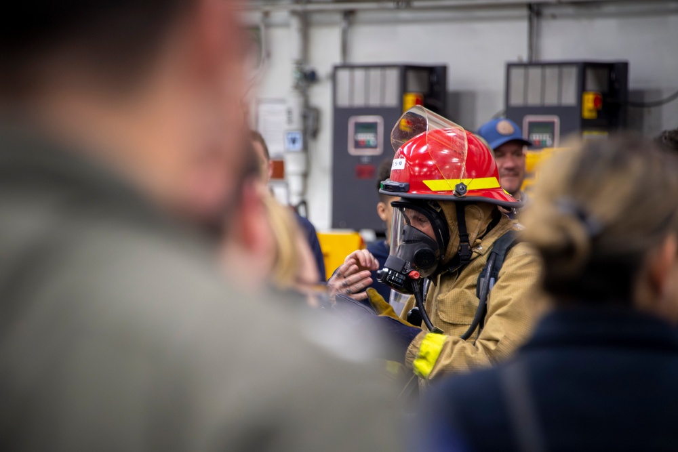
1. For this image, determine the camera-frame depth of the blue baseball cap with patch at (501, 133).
about 3.91 m
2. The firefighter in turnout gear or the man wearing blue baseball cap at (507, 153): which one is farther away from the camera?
the man wearing blue baseball cap
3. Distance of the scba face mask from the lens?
about 2.54 m
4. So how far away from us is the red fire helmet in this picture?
about 2.58 m
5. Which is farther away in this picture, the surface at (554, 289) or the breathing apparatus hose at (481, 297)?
the breathing apparatus hose at (481, 297)
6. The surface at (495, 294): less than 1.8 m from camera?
nope
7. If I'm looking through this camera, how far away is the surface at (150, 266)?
about 1.19 m
